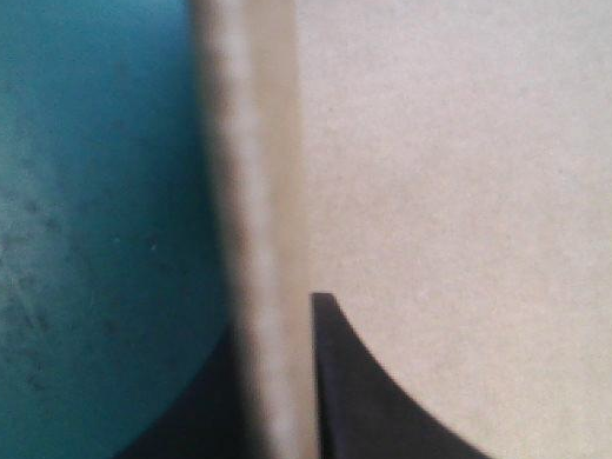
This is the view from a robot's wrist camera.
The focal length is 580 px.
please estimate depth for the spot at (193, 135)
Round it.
15 centimeters

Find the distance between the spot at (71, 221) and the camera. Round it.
16 centimeters

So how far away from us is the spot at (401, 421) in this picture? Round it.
7 centimeters

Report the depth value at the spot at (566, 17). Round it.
16 centimeters

